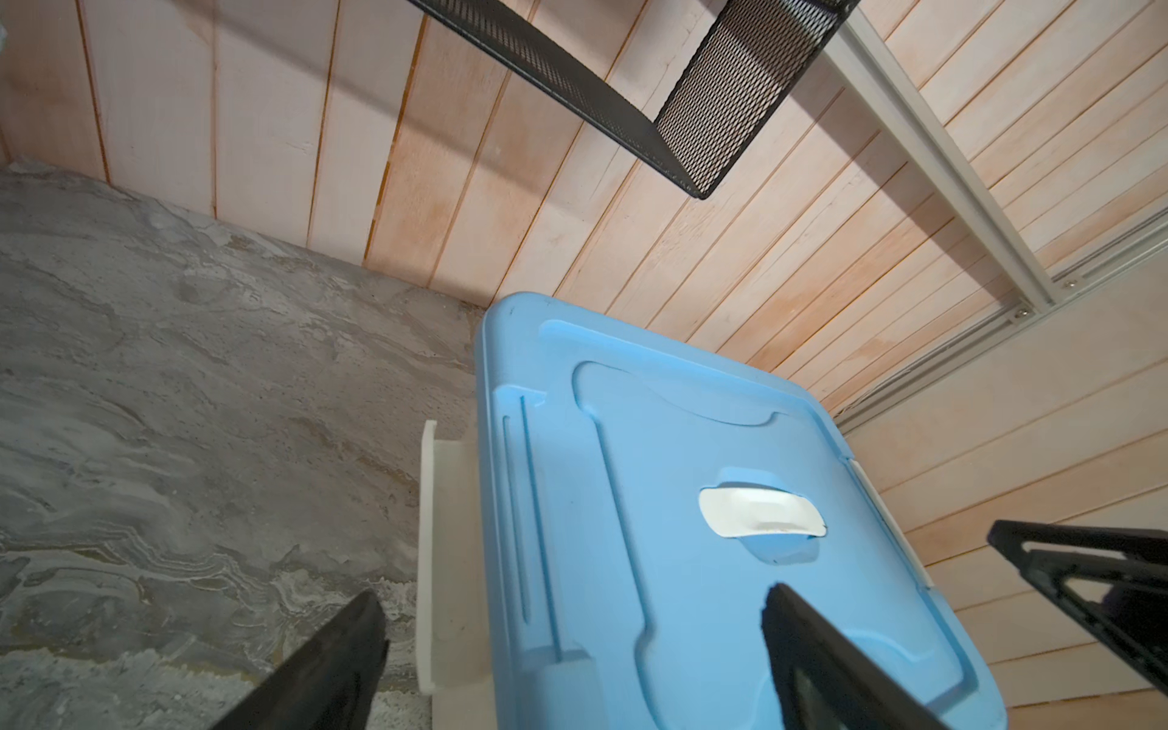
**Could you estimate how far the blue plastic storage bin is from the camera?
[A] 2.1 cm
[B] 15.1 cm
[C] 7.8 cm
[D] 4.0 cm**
B

